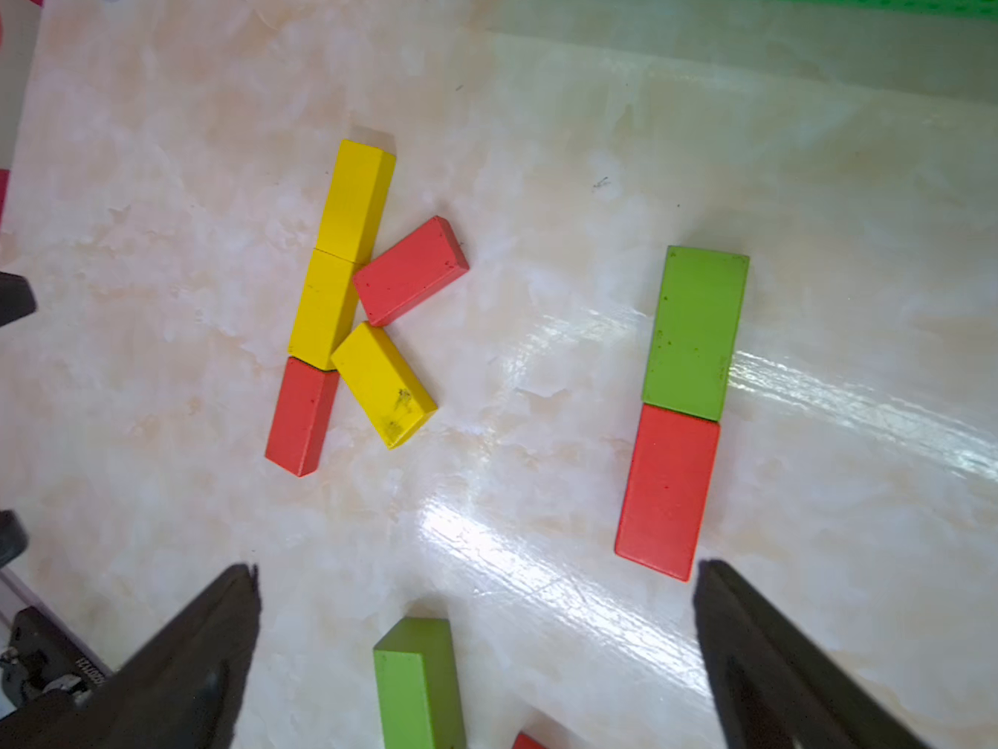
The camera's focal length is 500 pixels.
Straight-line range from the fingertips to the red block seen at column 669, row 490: thirteen centimetres.
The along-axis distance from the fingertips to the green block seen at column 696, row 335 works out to eleven centimetres.
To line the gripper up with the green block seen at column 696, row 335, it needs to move nine centimetres right.
